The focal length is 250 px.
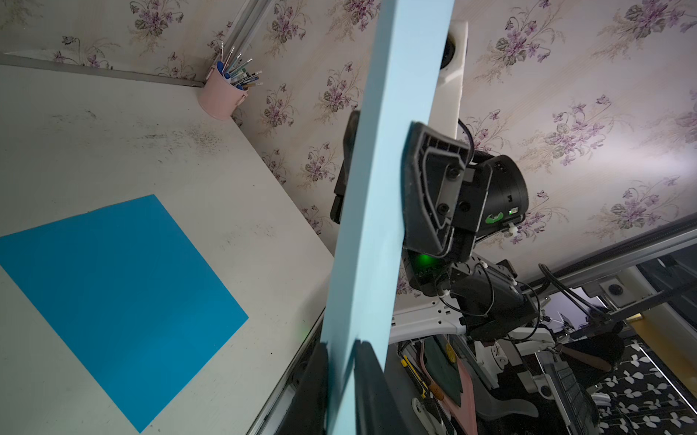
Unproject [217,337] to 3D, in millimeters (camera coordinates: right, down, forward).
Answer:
(-236, 202, 447)

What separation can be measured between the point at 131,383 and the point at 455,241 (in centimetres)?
45.2

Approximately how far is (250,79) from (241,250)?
0.471 metres

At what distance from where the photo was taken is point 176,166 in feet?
1.804

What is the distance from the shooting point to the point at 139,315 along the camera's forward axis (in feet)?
1.247

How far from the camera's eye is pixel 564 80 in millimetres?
542

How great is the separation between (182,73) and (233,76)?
0.162 meters

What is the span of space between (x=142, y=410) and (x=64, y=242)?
0.251 metres

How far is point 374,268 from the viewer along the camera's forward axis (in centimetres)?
10.1

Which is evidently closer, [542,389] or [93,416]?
[93,416]

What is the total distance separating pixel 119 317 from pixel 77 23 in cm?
54.2

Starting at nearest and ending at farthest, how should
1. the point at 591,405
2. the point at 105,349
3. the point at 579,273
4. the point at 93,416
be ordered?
the point at 93,416, the point at 105,349, the point at 579,273, the point at 591,405

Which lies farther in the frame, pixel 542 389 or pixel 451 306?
pixel 542 389

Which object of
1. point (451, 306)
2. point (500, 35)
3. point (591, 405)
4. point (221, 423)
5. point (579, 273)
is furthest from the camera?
point (591, 405)

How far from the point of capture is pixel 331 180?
2.626 ft

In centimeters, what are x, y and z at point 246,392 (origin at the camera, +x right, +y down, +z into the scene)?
(-17.9, 28.9, 43.9)

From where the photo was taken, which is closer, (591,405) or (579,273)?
(579,273)

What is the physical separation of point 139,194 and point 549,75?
882mm

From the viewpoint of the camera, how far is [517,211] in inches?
9.04

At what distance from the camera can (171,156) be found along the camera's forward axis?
21.83 inches

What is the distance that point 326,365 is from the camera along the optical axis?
0.082m

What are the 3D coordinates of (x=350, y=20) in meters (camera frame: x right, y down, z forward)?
(0.004, -0.487, 0.642)

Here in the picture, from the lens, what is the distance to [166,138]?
0.567 m
